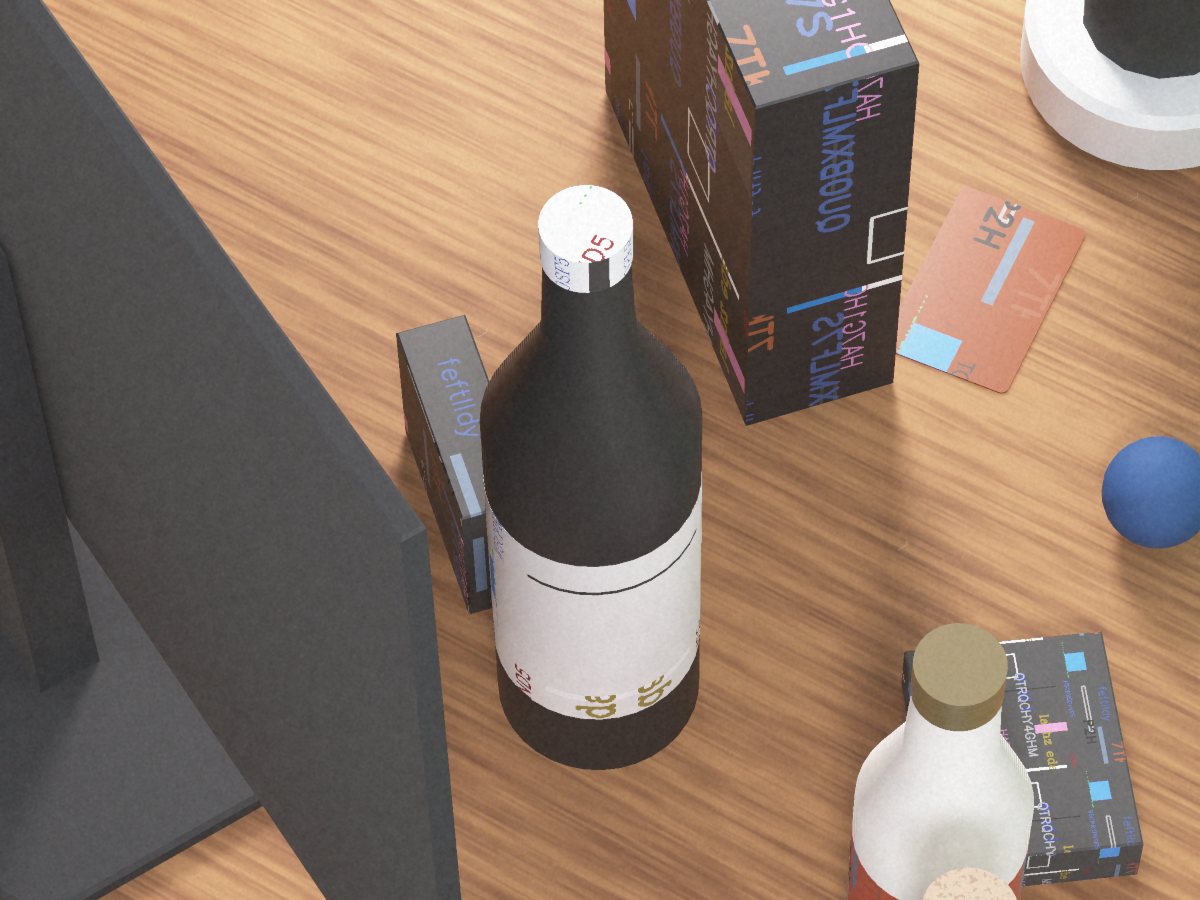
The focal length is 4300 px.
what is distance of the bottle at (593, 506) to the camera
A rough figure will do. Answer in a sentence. The depth is 1.4 m.
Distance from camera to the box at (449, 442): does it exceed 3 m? no
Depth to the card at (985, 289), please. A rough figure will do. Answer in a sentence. It's roughly 1.7 m from the lens.
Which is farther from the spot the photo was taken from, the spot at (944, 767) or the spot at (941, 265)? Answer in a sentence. The spot at (941, 265) lies farther out.
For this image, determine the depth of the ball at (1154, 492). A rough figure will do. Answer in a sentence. I'd say 1.6 m.
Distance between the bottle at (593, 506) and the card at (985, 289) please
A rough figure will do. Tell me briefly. About 0.3 m, straight-line.
